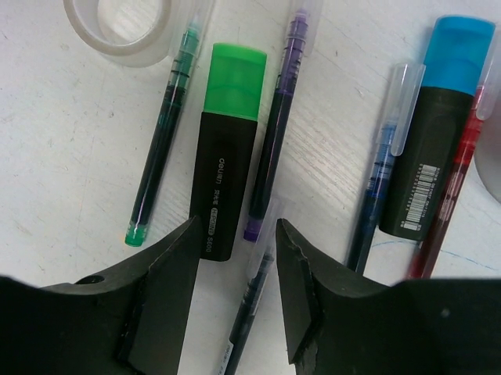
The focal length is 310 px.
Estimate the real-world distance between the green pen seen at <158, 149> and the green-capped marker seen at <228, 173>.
4.0 cm
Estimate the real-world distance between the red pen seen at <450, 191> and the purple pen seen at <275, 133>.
9.1 cm
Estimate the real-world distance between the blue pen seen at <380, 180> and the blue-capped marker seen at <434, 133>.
3.2 cm
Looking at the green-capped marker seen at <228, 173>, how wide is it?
2.5 cm
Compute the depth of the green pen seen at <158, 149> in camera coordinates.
15.5 cm
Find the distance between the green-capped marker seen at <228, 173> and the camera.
14.5 cm
